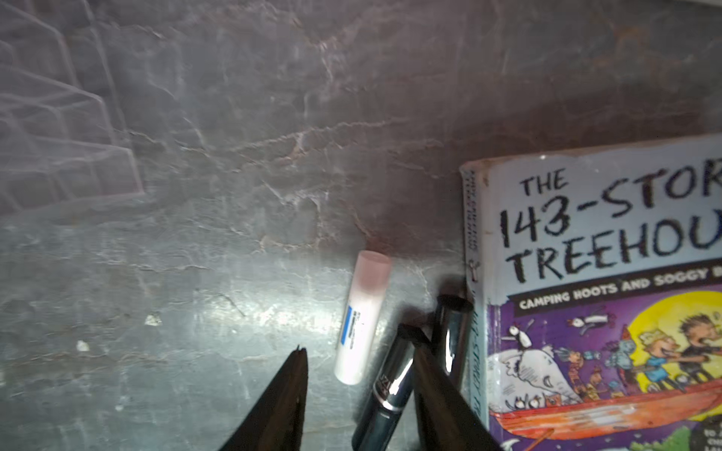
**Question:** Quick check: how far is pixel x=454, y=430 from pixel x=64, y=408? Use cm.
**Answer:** Approximately 24.2 centimeters

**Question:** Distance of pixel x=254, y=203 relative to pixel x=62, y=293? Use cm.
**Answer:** Approximately 12.9 centimeters

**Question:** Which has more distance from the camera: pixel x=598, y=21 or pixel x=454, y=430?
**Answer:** Pixel x=598, y=21

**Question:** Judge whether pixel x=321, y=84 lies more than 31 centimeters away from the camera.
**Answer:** No

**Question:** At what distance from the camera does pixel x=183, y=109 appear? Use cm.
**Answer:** Approximately 13.5 centimeters

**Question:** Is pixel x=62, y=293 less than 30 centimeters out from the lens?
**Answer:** Yes

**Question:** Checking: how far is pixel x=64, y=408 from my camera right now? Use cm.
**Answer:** Approximately 16.1 centimeters

